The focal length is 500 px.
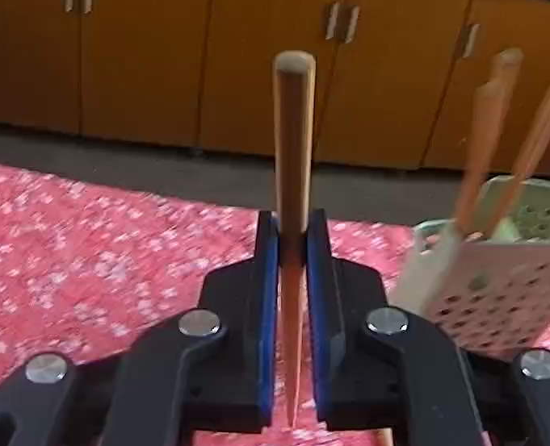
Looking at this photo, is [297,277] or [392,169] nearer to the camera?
[297,277]

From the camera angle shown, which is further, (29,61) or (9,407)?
(29,61)

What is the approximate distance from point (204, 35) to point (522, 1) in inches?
38.81

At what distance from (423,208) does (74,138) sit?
119.9 cm

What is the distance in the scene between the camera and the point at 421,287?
31.2 centimetres

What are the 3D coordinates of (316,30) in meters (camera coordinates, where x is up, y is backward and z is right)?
(0.546, -1.333, 0.117)

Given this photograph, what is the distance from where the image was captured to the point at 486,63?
1.42 m

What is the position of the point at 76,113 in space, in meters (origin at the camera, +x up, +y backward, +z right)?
(0.328, -1.479, -0.642)

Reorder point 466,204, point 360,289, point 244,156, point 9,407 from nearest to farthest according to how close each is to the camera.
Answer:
1. point 9,407
2. point 360,289
3. point 466,204
4. point 244,156

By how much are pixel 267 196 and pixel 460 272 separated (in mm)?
1268

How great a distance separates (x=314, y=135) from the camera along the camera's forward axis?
156.9cm

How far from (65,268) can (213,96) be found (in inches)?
45.66

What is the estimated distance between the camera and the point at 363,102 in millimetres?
1497

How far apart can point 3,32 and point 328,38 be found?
1.00 meters

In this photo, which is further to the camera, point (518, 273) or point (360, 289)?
point (518, 273)

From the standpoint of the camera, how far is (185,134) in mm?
1547

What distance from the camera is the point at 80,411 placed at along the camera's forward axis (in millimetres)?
72

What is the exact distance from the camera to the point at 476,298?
0.31 m

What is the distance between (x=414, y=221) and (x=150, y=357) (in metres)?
1.54

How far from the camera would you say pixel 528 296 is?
1.017 feet

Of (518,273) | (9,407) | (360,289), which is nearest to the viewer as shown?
(9,407)

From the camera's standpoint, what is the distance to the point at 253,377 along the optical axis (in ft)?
0.25

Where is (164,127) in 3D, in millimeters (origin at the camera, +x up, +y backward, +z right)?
(296, -1527, -352)
